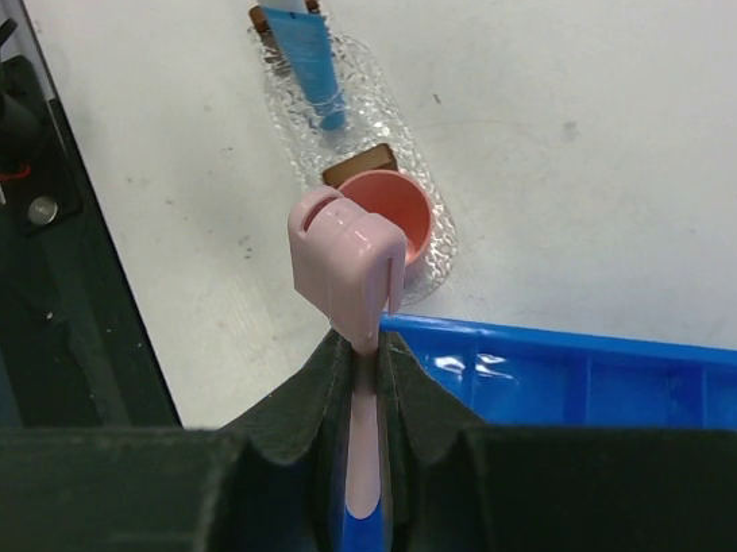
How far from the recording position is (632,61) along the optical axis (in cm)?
50.5

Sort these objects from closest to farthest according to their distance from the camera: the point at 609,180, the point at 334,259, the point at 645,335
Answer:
the point at 334,259, the point at 645,335, the point at 609,180

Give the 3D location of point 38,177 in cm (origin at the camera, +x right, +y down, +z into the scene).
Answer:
(-33.5, -10.0, 53.8)

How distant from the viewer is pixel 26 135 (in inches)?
20.26

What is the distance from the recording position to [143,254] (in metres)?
0.52

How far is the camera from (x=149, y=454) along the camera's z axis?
33 mm

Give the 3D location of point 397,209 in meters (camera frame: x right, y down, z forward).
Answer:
(0.024, -0.054, 0.433)

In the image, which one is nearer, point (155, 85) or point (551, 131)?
point (551, 131)

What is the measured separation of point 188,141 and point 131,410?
10.54 inches

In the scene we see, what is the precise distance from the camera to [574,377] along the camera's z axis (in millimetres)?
421

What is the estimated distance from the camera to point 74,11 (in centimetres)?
59.3

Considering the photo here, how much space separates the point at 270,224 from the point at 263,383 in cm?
14.9

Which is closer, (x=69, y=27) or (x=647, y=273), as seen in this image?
(x=647, y=273)

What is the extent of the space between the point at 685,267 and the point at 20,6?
0.75 meters

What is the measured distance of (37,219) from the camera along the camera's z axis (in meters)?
0.53

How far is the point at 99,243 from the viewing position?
523 millimetres

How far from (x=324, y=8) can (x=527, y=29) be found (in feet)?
0.69

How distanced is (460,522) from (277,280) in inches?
18.23

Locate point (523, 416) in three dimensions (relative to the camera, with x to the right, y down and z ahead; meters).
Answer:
(0.129, 0.117, 0.442)

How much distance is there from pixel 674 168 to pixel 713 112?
0.224 ft

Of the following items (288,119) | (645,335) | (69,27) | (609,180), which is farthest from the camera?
(69,27)

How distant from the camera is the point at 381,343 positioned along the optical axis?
130mm

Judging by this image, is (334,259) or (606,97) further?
(606,97)
